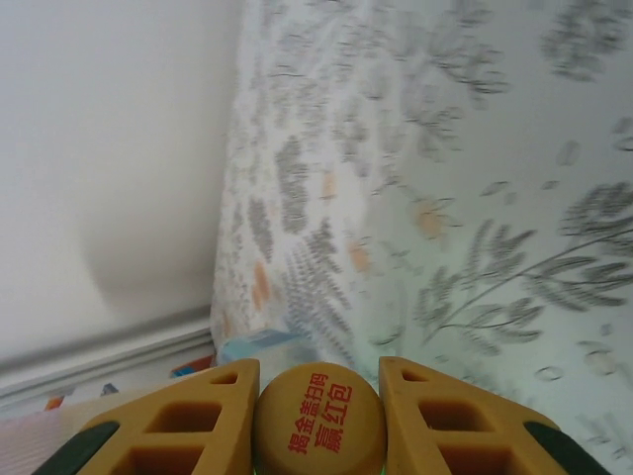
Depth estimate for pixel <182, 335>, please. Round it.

86 centimetres

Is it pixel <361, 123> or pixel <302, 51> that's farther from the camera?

pixel <302, 51>

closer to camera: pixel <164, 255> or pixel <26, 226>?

pixel <26, 226>

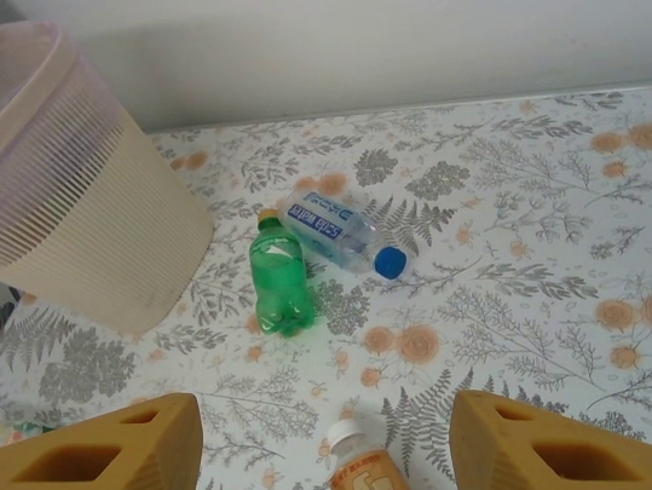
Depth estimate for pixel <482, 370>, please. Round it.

43 centimetres

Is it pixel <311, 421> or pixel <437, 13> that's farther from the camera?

pixel <437, 13>

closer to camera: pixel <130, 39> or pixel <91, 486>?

pixel <91, 486>

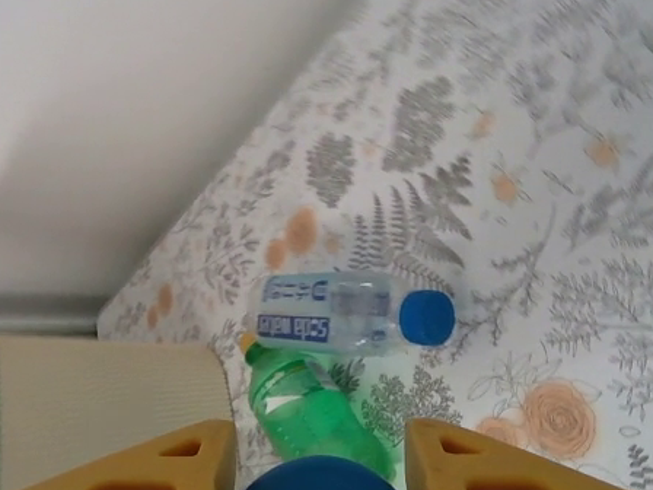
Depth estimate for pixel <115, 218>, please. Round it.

72 centimetres

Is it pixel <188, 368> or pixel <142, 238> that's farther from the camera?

pixel <142, 238>

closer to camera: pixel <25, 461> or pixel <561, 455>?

pixel <561, 455>

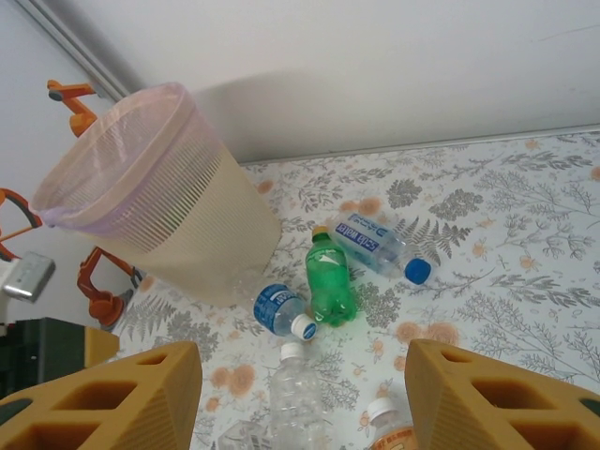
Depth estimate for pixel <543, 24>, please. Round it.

48 centimetres

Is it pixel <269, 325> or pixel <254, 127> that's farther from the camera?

pixel <254, 127>

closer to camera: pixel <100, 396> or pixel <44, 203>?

pixel <100, 396>

